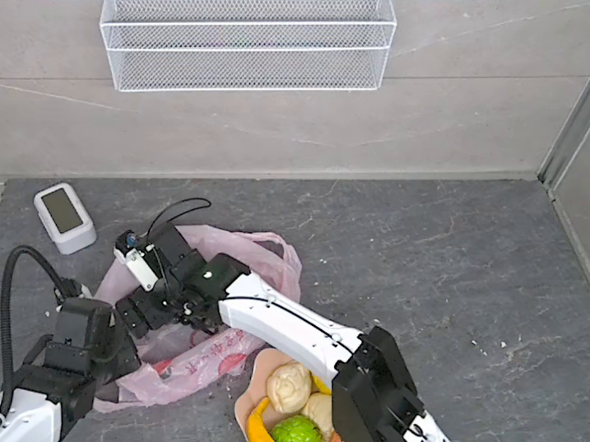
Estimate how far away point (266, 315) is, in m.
0.72
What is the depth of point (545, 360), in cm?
98.0
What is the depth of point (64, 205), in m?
1.12
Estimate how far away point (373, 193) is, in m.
1.22
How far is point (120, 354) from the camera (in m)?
0.80
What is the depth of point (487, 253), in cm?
111.8
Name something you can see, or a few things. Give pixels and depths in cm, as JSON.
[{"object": "white wire mesh basket", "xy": [150, 44], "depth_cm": 90.1}, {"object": "small white digital clock", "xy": [66, 220], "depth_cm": 110.4}]
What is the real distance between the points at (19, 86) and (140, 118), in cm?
22.6
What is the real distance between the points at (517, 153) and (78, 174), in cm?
91.0
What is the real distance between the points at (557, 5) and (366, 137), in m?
0.39
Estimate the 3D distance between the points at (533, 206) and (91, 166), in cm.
90.2
